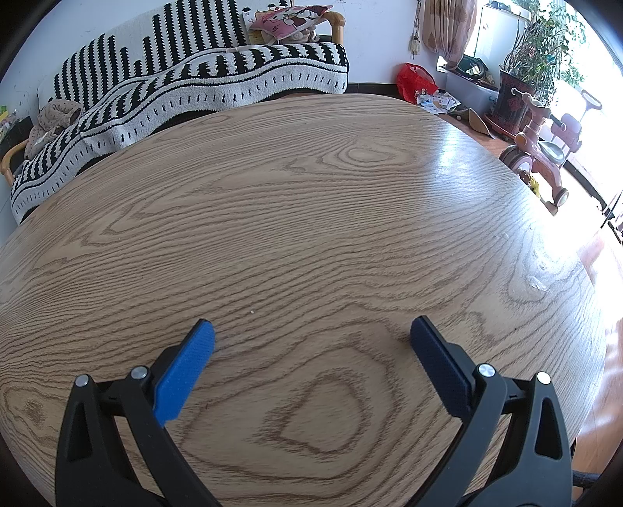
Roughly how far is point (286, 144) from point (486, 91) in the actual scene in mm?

2313 millimeters

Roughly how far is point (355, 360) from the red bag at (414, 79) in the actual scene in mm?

2131 millimeters

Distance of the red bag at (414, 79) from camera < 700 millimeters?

No

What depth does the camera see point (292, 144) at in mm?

223 millimeters

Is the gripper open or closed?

The gripper is open.

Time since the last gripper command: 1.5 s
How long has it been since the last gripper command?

1.5 seconds

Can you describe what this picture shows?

A gripper's two jaws reach over a bare wood-grain table, with a covered seat, a red bag, a potted plant and a child's ride-on toy in the room beyond.

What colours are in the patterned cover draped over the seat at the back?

The cover is black and white.

